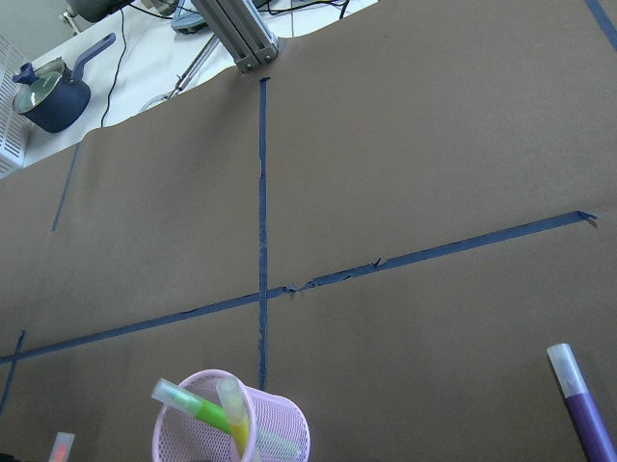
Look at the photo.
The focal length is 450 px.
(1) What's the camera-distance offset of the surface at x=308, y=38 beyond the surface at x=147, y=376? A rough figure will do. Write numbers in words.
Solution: One hundred fifty-five millimetres
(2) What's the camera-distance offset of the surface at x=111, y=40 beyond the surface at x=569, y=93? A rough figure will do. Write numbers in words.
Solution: Five hundred eighty millimetres
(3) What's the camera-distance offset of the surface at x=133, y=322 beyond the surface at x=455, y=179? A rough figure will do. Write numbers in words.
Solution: One hundred eight millimetres
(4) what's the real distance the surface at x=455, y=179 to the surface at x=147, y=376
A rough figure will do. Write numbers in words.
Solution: Three hundred ninety-one millimetres
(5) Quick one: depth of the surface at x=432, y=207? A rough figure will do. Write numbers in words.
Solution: Four hundred thirty-five millimetres
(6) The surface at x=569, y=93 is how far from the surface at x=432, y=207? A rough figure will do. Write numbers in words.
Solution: One hundred sixty-eight millimetres
